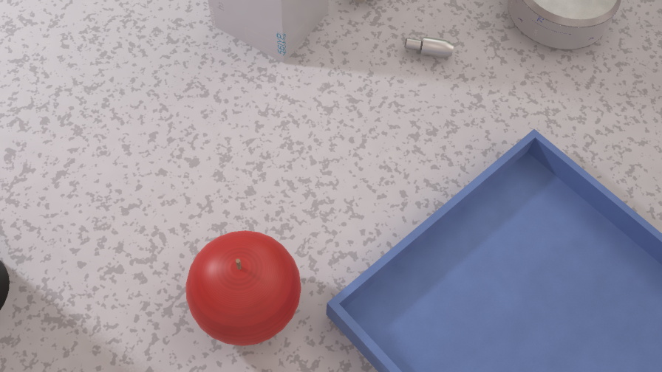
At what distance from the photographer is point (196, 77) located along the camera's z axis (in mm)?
519

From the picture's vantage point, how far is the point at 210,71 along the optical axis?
1.713 feet

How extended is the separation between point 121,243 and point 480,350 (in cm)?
24.7

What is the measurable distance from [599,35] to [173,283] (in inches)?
15.28

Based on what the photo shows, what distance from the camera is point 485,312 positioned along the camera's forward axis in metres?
0.429

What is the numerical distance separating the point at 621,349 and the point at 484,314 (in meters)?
0.089

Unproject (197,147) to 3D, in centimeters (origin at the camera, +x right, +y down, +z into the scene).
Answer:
(-9.8, -2.9, 48.7)

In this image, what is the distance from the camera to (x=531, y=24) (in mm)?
534

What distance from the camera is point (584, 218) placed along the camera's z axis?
1.527 feet

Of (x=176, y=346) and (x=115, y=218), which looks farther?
(x=115, y=218)

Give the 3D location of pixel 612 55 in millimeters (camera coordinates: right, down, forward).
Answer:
(232, -108, 544)

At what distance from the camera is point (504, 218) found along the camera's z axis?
46.3 centimetres

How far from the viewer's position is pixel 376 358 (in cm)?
39.5

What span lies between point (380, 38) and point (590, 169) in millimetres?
195

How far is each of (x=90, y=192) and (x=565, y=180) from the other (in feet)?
1.114

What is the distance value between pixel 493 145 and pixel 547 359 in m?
0.162

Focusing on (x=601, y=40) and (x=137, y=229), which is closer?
(x=137, y=229)

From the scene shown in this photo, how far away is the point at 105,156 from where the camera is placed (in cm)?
48.1

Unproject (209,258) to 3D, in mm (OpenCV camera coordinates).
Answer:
(-70, 42, 381)

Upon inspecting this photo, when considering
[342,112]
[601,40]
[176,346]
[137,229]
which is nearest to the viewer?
[176,346]

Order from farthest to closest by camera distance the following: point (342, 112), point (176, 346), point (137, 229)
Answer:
point (342, 112), point (137, 229), point (176, 346)

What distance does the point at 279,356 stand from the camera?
0.414 m
